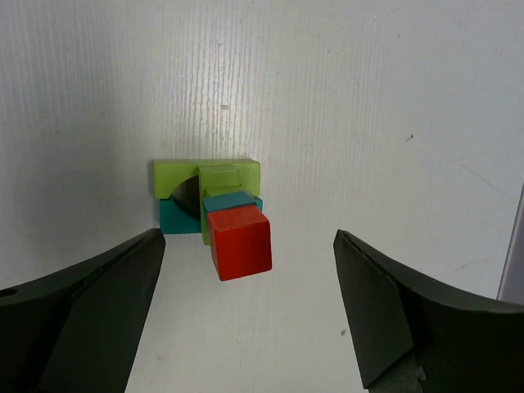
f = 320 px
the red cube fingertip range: 1.3 cm
